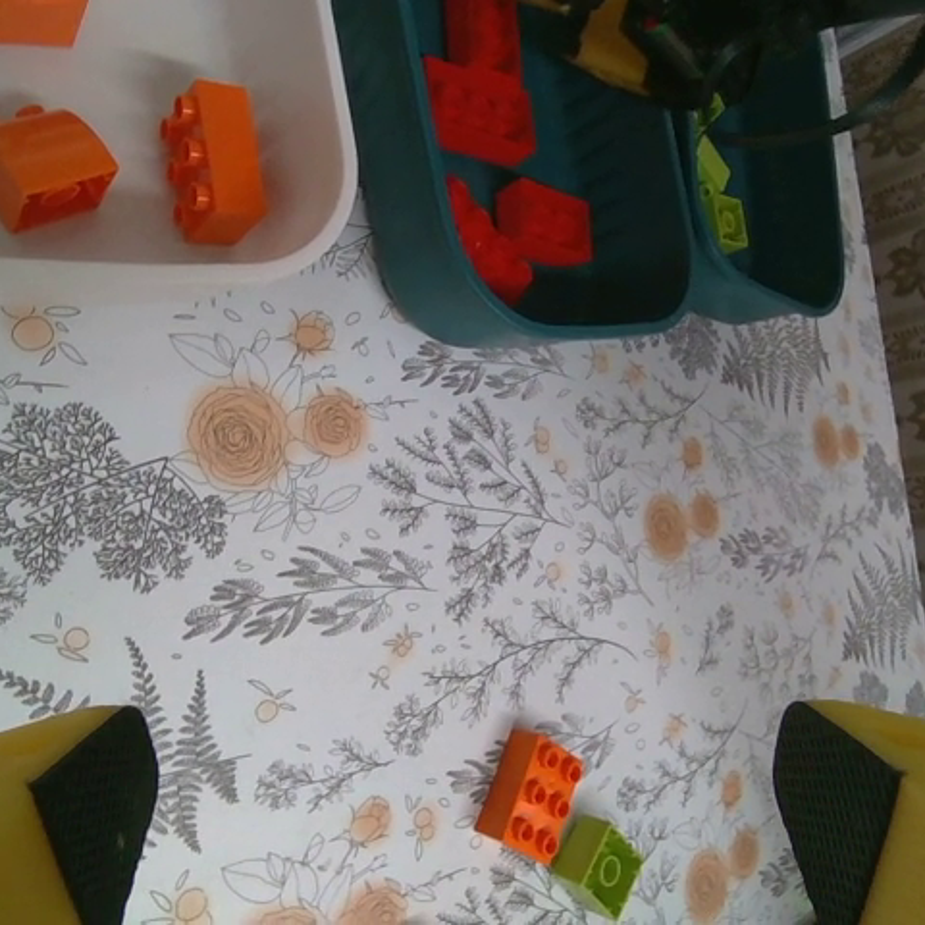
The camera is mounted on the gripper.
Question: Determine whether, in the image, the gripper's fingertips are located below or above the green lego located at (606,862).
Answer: above

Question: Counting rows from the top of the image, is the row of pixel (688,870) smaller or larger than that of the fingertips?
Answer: larger

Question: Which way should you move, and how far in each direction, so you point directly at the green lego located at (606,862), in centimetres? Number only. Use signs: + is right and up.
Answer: [+7.1, -25.1]

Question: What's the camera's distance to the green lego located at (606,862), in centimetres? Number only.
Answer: 35.2

